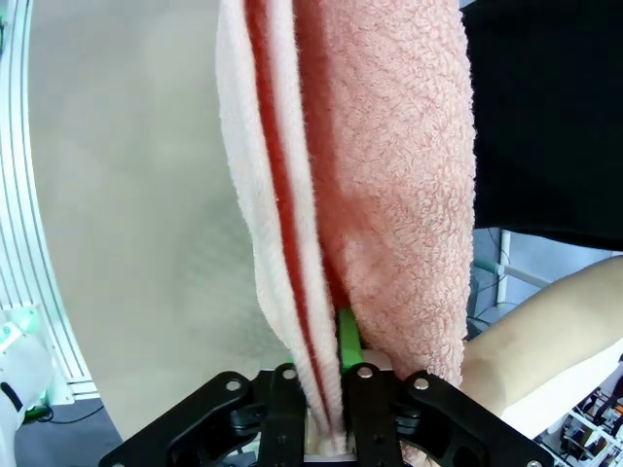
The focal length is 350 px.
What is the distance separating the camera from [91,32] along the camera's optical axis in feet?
1.244

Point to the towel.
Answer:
(390,146)

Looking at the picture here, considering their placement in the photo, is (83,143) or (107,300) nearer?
(83,143)

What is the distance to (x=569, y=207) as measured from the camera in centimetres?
34.1

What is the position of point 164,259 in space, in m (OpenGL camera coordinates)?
(-0.218, -0.028, -0.485)

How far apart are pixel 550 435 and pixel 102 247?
13.067 ft

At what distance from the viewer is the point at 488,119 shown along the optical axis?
16.03 inches

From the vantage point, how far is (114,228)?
0.454 meters

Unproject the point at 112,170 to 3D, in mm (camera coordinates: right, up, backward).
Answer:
(-283, 98, -437)

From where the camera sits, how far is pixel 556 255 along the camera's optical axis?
6.756ft

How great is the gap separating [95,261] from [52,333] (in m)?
0.296

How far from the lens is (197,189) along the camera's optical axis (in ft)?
1.573

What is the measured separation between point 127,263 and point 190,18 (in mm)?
372

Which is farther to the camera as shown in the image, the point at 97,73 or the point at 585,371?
the point at 585,371

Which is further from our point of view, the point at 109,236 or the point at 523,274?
the point at 523,274

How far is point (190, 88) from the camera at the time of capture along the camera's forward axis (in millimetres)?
445

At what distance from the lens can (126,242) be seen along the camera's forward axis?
463 millimetres

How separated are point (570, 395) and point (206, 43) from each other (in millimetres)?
1563
